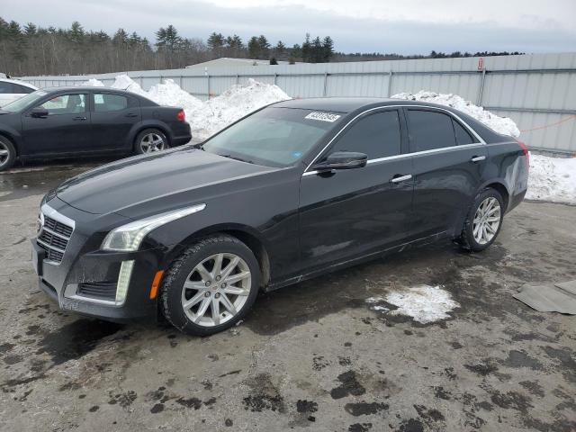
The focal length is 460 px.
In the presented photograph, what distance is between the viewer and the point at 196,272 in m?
3.17

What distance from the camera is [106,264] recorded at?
113 inches

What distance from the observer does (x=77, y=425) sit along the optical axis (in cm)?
239

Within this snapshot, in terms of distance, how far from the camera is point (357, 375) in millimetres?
2883

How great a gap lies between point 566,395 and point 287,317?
1890 millimetres

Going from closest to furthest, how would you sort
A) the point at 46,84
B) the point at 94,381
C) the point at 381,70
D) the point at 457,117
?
the point at 94,381 < the point at 457,117 < the point at 381,70 < the point at 46,84

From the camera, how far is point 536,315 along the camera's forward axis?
148 inches

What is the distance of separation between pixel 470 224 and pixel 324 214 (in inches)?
81.2

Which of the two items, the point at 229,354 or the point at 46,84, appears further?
the point at 46,84

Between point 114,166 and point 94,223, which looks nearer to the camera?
point 94,223

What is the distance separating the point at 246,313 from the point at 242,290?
21 cm

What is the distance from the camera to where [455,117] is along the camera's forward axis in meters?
4.83

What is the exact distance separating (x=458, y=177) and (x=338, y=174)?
1587 millimetres

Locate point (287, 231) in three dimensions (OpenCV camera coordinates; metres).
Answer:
(0.00, 0.12, 3.45)

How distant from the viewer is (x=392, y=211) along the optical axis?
409 centimetres

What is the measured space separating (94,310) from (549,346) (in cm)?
315

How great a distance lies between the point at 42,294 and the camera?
3.81 metres

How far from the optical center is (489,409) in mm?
2623

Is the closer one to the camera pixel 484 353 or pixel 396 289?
pixel 484 353

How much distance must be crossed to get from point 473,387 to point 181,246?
203 cm

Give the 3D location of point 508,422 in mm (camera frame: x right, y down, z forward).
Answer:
(1209, 1135, 2521)

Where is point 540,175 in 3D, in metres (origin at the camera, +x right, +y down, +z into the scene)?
(4.78, -0.76, 8.68)

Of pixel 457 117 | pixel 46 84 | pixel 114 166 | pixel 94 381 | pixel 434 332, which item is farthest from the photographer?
pixel 46 84
